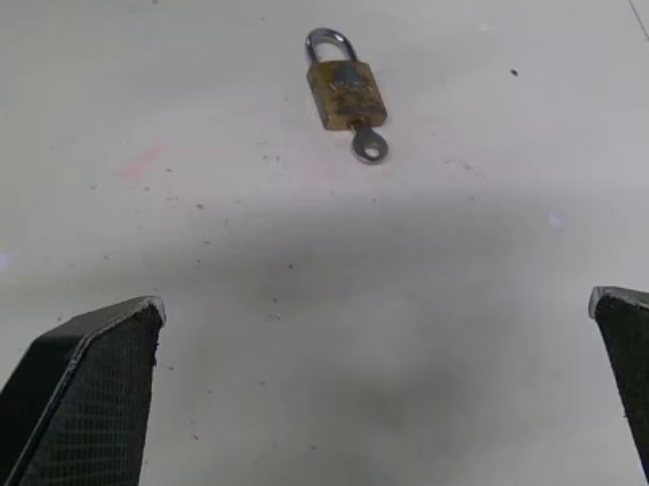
Prompt: How far does the spot at pixel column 294, row 270 lie from the point of view of this shot? Use a full sentence.
Response: The picture puts the spot at pixel column 294, row 270 at a depth of 19.3 cm.

Prompt: How far does the spot at pixel column 293, row 456 lie from the point of view of this shot? Use a full sentence.
Response: The picture puts the spot at pixel column 293, row 456 at a depth of 16.1 cm.

Prompt: How far does the spot at pixel column 314, row 35 lie from the point of view of this shot? Use a full sentence.
Response: The picture puts the spot at pixel column 314, row 35 at a depth of 24.0 cm.

